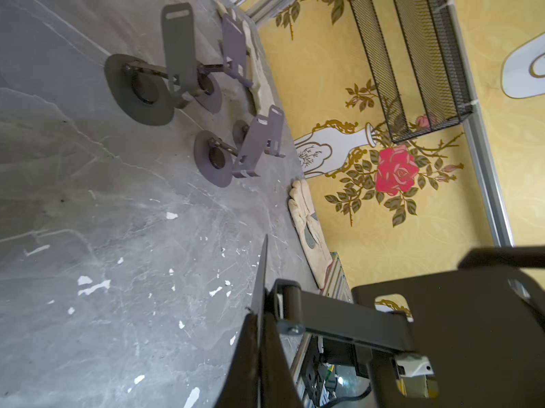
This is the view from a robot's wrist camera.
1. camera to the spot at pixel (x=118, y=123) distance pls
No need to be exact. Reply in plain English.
Seen from the camera, the spot at pixel (x=118, y=123) lies at a depth of 226 millimeters.
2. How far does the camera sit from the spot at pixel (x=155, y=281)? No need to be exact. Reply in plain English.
Measured from the camera, the spot at pixel (x=155, y=281) is 225 millimeters away.
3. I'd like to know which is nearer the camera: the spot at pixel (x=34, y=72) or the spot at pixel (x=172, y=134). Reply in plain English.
Of the two, the spot at pixel (x=34, y=72) and the spot at pixel (x=172, y=134), the one nearest the camera is the spot at pixel (x=34, y=72).
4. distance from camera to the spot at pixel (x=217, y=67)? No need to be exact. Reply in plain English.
The distance between the lens and the spot at pixel (x=217, y=67) is 342 millimeters.
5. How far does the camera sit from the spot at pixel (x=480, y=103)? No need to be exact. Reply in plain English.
In camera coordinates, the spot at pixel (x=480, y=103) has a depth of 561 millimeters.
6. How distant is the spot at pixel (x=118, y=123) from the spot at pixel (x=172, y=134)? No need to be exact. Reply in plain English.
Measured point to point, the spot at pixel (x=172, y=134) and the spot at pixel (x=118, y=123) are 68 millimeters apart.
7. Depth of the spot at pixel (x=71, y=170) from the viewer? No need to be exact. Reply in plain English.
The depth at the spot at pixel (x=71, y=170) is 181 millimeters.
